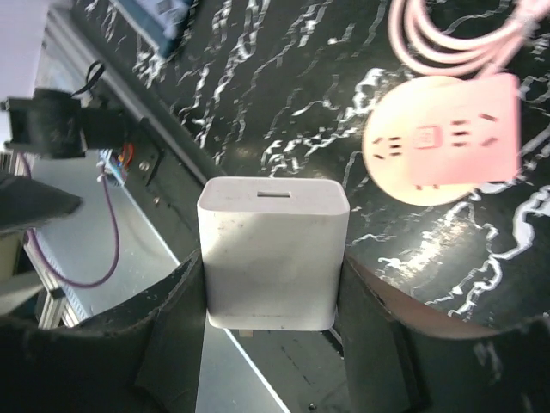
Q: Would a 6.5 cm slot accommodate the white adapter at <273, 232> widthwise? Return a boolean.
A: True
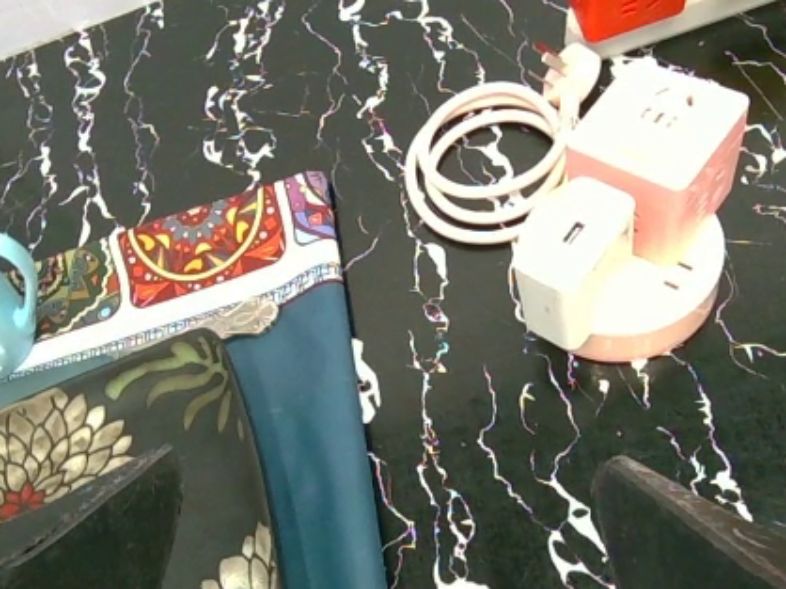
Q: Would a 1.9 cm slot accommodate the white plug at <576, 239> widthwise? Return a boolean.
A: False
